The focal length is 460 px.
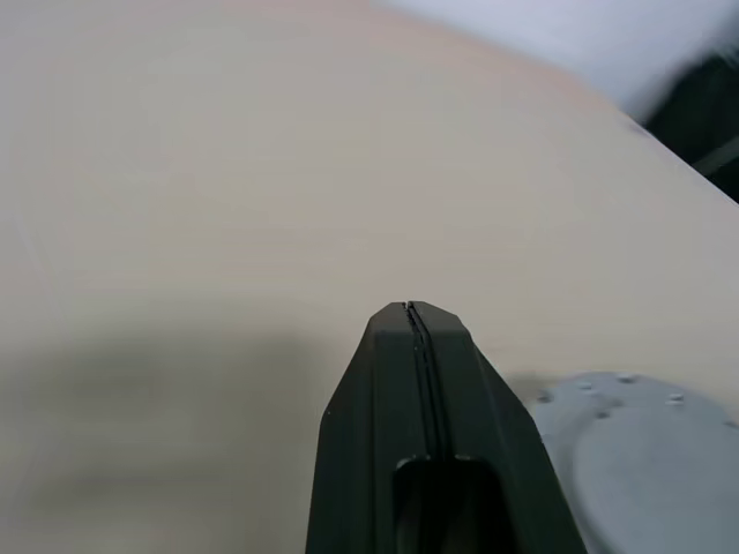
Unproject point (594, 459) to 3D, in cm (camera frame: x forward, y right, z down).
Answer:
(13.3, 6.6, 5.4)

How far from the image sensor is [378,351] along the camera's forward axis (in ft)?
0.230

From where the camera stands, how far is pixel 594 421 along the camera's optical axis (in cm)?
14.1

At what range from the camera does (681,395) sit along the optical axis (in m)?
0.155

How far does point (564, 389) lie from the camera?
0.155 m

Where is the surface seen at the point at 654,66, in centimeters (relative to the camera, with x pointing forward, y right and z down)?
(87.3, 55.3, -41.4)

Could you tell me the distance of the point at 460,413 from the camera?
0.062 metres

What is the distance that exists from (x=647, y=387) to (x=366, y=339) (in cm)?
12.8

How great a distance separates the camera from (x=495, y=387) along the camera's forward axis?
0.069 meters

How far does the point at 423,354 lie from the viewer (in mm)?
71

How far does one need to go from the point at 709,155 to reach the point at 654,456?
100.3 cm

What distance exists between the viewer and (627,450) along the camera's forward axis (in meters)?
0.134

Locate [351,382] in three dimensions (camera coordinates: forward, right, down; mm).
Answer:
(72, -3, 16)

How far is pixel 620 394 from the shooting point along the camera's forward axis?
0.491 ft
